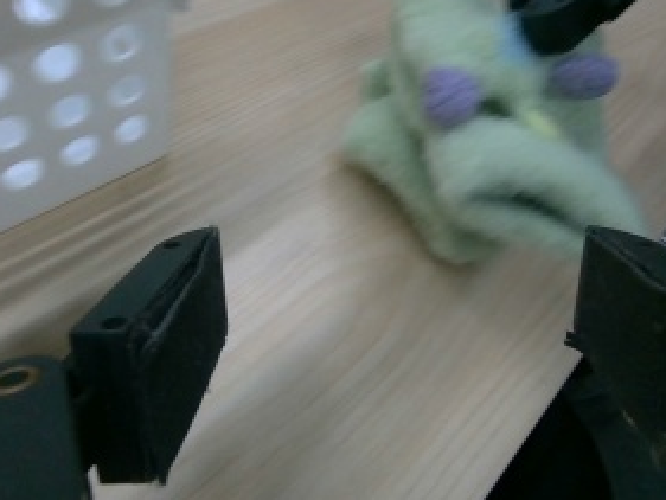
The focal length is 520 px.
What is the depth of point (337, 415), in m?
0.14
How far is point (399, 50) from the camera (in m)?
0.15
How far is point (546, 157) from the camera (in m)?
0.13
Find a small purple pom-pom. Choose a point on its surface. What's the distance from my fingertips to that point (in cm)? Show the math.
Where the fingertips would meet: at (406, 254), depth ≈ 11.4 cm
Small purple pom-pom: at (584, 72), depth ≈ 13.6 cm
Forward = object depth - fingertip depth = 13.6 - 11.4 = 2.2 cm
Right of the fingertips ≈ 4.9 cm
Down from the fingertips ≈ -4.7 cm
Straight-line distance = √(forward² + right² + down²) = √(2.2² + 4.9² + (-4.7)²) = 7.1 cm
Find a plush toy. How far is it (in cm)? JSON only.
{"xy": [475, 131], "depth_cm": 13.4}
